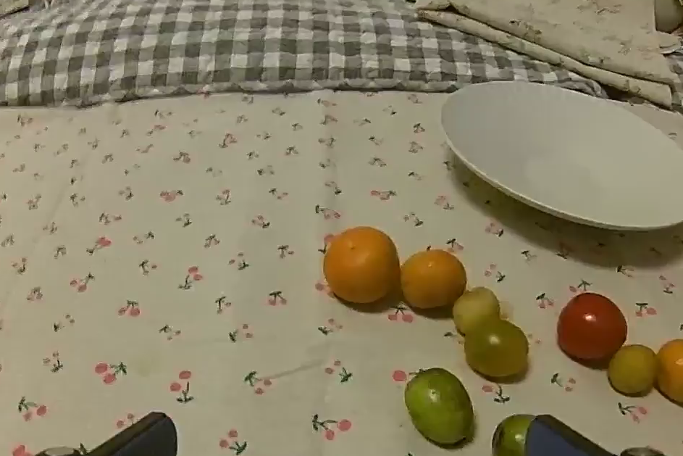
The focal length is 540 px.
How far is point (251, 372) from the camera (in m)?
0.258
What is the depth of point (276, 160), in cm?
39.7
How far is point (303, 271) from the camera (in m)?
0.312
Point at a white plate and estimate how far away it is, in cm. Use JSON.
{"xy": [573, 156], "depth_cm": 42.1}
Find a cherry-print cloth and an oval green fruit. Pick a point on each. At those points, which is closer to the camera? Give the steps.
Cherry-print cloth: pixel (87, 270), depth ≈ 30.7 cm
Oval green fruit: pixel (437, 401), depth ≈ 22.7 cm
Comparison: 22.7 < 30.7
Answer: oval green fruit
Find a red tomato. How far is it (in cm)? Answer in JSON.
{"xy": [589, 329], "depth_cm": 25.8}
